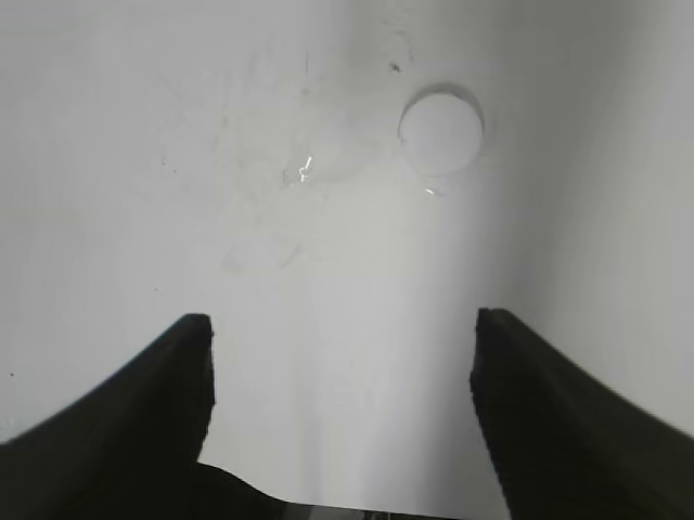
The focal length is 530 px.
* **the cap at pixel (441, 135) camera depth:** 25.1 centimeters
* **the point at (91, 168) camera depth:** 29.0 centimeters
* **the point at (73, 210) camera depth:** 30.1 centimeters
* **the point at (141, 307) camera depth:** 31.6 centimeters
* **the point at (107, 152) camera depth:** 28.5 centimeters
* **the point at (292, 195) camera depth:** 27.7 centimeters
